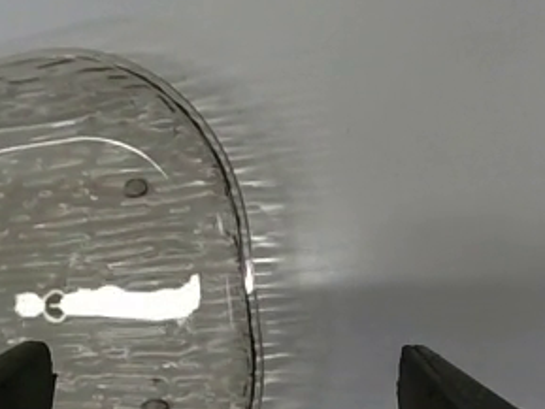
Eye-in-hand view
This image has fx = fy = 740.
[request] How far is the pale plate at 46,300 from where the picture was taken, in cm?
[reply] 22.8
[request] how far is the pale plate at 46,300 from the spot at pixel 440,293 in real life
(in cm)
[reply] 12.0
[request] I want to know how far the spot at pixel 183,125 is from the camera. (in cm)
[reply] 21.6
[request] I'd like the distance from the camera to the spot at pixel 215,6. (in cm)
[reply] 21.5
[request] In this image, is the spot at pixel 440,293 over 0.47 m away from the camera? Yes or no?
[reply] No.
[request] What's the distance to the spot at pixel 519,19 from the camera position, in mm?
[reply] 192
